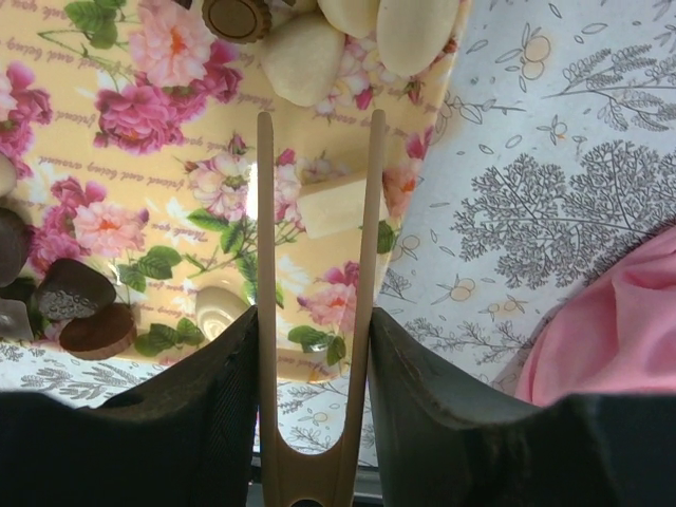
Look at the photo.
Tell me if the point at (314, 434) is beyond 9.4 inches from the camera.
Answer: Yes
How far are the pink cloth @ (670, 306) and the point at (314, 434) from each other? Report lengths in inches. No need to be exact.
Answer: Around 8 inches
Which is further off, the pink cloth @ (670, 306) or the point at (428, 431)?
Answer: The pink cloth @ (670, 306)
